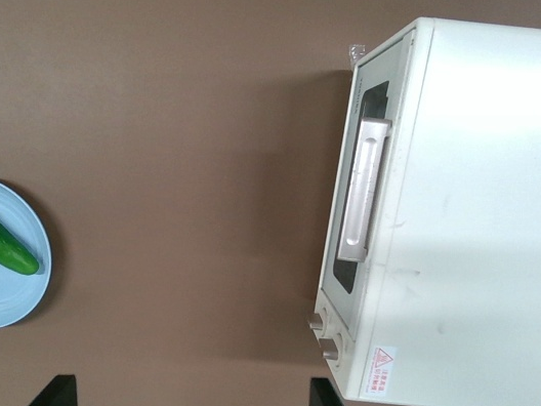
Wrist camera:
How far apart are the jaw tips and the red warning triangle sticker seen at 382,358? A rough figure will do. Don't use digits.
two hundred eighty-nine millimetres
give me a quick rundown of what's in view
A white toaster oven or similar countertop appliance sits on the right of a plain brown surface. At the left edge, a light blue plate with a green cucumber-like item is partly in view. Two dark gripper tips show at the bottom.
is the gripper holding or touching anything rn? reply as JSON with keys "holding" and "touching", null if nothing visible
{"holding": null, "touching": null}
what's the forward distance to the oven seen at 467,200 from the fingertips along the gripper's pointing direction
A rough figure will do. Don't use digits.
two hundred two millimetres
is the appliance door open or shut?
The door looks shut.
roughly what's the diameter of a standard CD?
A standard CD is 12 cm across.
